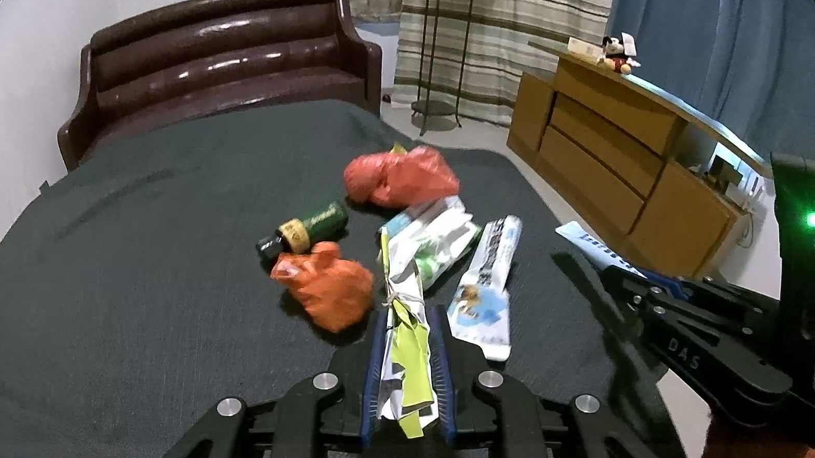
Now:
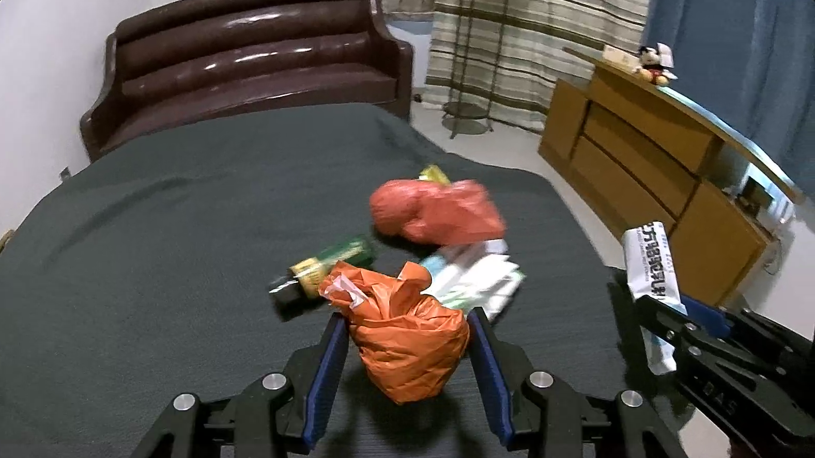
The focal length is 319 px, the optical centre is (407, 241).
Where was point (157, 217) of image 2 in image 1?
[148, 204]
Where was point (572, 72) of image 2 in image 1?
[538, 65]
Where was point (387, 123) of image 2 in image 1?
[357, 116]
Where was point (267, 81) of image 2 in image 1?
[239, 88]
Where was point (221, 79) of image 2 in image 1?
[194, 87]
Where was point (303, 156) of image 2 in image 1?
[280, 146]
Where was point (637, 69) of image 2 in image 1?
[601, 59]
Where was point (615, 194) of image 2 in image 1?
[583, 181]
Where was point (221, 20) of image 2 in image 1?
[193, 28]
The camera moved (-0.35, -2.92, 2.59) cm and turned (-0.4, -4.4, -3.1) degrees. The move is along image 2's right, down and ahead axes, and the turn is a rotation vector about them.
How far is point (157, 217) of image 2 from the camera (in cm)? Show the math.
Same point in image 1: (148, 204)
Lens distortion: too large to triangulate
Estimated depth ~ 22.6 cm
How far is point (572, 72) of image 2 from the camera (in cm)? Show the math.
Same point in image 1: (538, 65)
Lens distortion: too large to triangulate
Estimated depth ~ 145.5 cm
